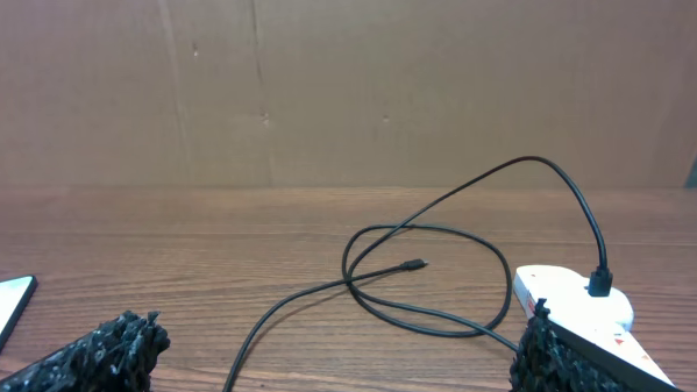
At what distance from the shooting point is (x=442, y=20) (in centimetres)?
53.4

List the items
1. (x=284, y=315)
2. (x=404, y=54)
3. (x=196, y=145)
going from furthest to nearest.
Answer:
(x=196, y=145), (x=404, y=54), (x=284, y=315)

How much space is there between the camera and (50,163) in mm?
668

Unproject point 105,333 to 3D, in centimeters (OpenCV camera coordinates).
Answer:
(-5.1, 2.9, 7.8)

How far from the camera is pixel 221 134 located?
625 mm

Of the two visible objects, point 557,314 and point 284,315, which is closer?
point 557,314

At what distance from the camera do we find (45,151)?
0.659 meters

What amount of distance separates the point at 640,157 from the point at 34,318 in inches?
32.47

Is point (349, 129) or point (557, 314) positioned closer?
point (557, 314)

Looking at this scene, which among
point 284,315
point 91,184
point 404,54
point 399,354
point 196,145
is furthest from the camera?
point 91,184

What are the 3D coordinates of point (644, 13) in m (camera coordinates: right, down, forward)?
(0.398, -0.246, 0.513)

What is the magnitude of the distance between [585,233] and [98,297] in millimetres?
584

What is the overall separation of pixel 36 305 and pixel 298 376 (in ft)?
0.990

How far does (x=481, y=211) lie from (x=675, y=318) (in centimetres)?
24.4

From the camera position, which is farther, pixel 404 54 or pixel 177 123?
pixel 177 123

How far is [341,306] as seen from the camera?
0.376 m

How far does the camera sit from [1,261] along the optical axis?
18.26 inches

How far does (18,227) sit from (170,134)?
0.257 m

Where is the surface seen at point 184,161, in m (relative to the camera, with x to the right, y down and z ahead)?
(-0.285, -0.061, 0.649)

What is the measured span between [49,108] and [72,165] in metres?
0.103

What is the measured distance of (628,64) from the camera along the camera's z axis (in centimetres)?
54.1

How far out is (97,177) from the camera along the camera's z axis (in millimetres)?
674

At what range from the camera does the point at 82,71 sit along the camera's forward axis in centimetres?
59.7
